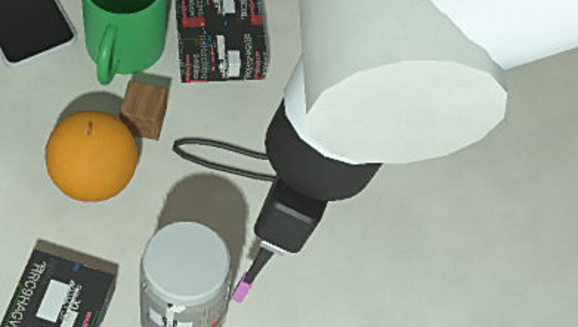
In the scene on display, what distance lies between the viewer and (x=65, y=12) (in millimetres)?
965

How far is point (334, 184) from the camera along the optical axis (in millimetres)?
616

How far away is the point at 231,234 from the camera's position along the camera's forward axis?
0.877 m

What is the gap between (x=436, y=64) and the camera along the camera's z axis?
498mm

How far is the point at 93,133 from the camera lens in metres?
0.829

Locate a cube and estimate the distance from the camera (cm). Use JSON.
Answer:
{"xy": [144, 110], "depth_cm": 88.6}

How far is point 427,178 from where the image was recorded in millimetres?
923

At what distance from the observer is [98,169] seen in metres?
0.825

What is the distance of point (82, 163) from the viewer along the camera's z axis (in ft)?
2.698
